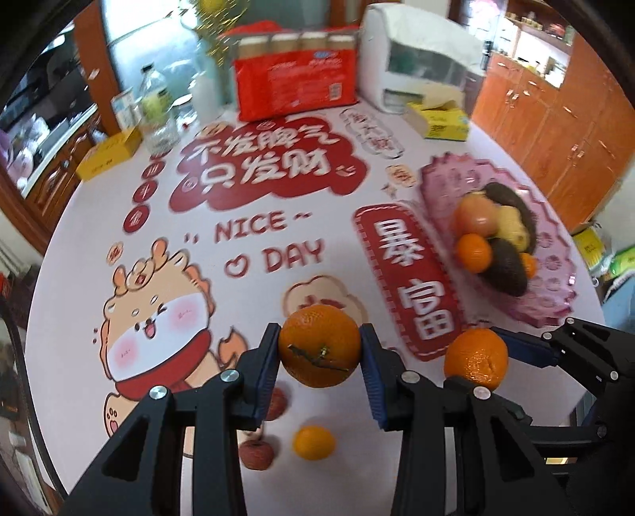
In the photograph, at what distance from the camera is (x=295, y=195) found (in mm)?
327

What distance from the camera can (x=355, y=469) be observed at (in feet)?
0.542

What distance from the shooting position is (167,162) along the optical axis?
1.257 ft

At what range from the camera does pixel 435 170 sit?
0.279m

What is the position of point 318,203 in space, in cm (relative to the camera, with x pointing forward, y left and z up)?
(32.0, -0.4, 8.8)

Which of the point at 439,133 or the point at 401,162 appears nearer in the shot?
the point at 401,162

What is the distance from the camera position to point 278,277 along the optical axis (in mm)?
264

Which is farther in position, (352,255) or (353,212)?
(353,212)

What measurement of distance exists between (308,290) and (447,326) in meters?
0.159

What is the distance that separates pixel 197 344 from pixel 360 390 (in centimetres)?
16.9

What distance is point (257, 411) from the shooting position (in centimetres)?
6.8

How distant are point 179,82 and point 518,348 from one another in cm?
72.9

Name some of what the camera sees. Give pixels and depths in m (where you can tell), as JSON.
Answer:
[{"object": "stem", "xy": [320, 361], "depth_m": 0.095}, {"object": "tray", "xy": [556, 293]}]

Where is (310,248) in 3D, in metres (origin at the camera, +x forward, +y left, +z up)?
(0.283, 0.006, 0.024)

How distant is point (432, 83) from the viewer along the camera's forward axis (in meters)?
0.385

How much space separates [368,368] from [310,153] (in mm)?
376

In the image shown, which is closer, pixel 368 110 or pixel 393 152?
pixel 393 152

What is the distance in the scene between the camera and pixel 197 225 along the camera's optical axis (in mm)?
300
